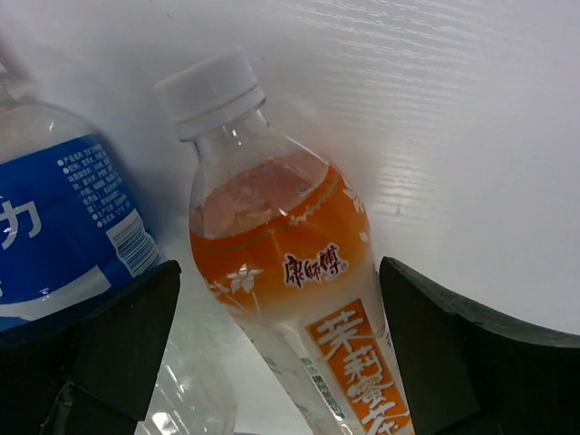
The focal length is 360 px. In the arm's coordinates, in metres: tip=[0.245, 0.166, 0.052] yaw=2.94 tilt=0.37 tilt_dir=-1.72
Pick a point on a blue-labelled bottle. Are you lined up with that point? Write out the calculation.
Blue-labelled bottle: at (63, 227)
Where the gripper would land: (279, 266)
Offset right in the picture ≈ -0.070 m
Offset up in the picture ≈ 0.031 m
Picture right, in the arm's axes = (cos(yaw), sin(yaw)) = (cos(2.94), sin(2.94)) = (-0.980, 0.200)
Picture up, in the arm's axes = (-sin(yaw), cos(yaw)) = (-0.200, -0.980)
Move = offset right * picture right + offset up * picture up = -0.070 * (-0.980, 0.200) + 0.031 * (-0.200, -0.980) = (0.062, -0.044) m
Goal = tip + move = (0.245, 0.166) + (0.062, -0.044) = (0.307, 0.122) m
Distance to move = sqrt(0.062^2 + (-0.044)^2) = 0.076 m
Lined up (within 0.02 m)? 0.076 >= 0.02, so no
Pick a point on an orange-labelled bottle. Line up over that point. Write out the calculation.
Orange-labelled bottle: at (299, 273)
Where the gripper would land: (279, 266)
Offset right in the picture ≈ 0.009 m
Offset up in the picture ≈ 0.019 m
Picture right, in the arm's axes = (cos(yaw), sin(yaw)) = (cos(2.94), sin(2.94)) = (-0.980, 0.200)
Picture up, in the arm's axes = (-sin(yaw), cos(yaw)) = (-0.200, -0.980)
Move = offset right * picture right + offset up * picture up = 0.009 * (-0.980, 0.200) + 0.019 * (-0.200, -0.980) = (-0.013, -0.017) m
Goal = tip + move = (0.245, 0.166) + (-0.013, -0.017) = (0.232, 0.149) m
Distance to move = sqrt((-0.013)^2 + (-0.017)^2) = 0.021 m
Lined up already (within 0.02 m)? 0.021 >= 0.02, so no
